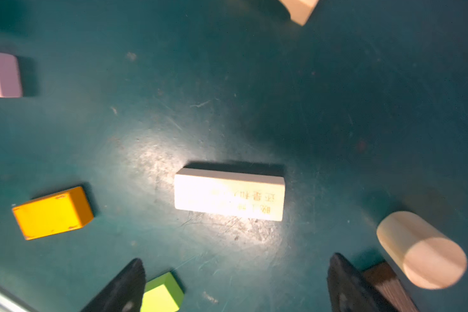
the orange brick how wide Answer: The real width of the orange brick is roughly 3.0 cm.
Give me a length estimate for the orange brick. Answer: The estimate for the length of the orange brick is 6.1 cm.
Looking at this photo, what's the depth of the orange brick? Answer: The orange brick lies at roughly 17.1 cm from the camera.
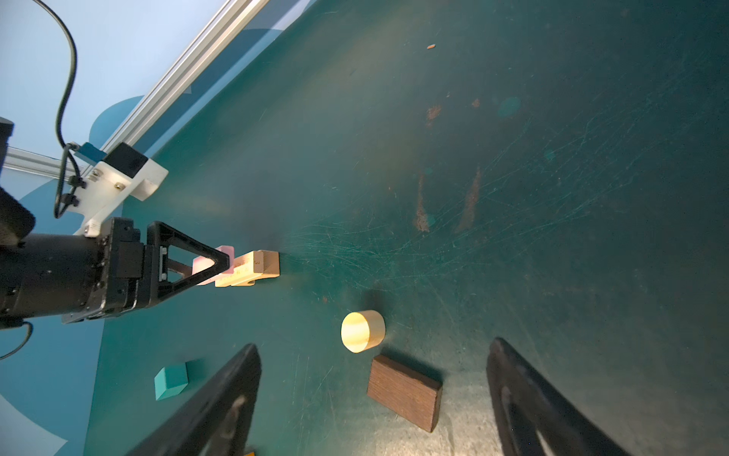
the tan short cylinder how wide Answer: The real width of the tan short cylinder is roughly 4.0 cm.
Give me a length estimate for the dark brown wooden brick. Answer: The estimate for the length of the dark brown wooden brick is 5.9 cm.
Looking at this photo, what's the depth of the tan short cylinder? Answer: The tan short cylinder lies at roughly 22.3 cm from the camera.
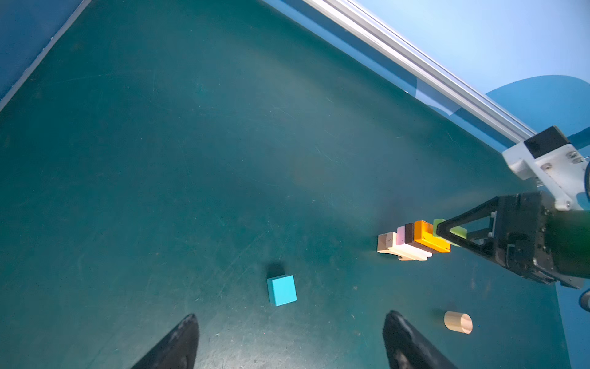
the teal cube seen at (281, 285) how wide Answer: The real width of the teal cube seen at (281, 285) is roughly 3.4 cm.
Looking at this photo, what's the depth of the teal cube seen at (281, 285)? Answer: The teal cube seen at (281, 285) lies at roughly 26.6 cm from the camera.
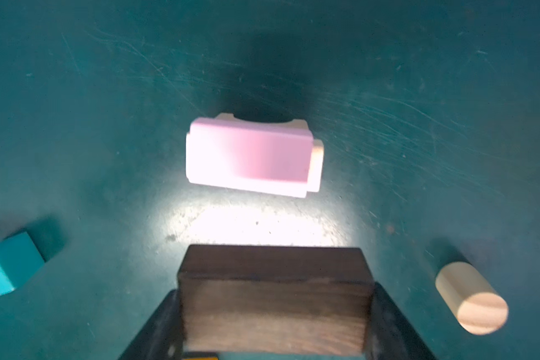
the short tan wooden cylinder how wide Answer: The real width of the short tan wooden cylinder is roughly 2.9 cm.
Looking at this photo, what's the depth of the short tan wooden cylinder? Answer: The short tan wooden cylinder lies at roughly 17.9 cm from the camera.
